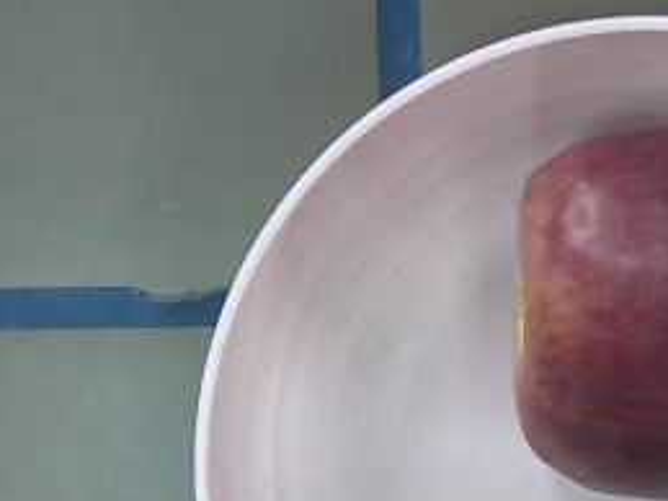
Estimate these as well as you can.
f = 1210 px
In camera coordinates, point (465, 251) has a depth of 11 inches.
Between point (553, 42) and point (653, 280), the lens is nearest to point (653, 280).
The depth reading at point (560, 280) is 8 inches.
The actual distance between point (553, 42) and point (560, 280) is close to 3 inches.
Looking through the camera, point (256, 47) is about 11 inches away.
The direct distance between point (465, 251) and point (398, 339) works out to 1 inch.
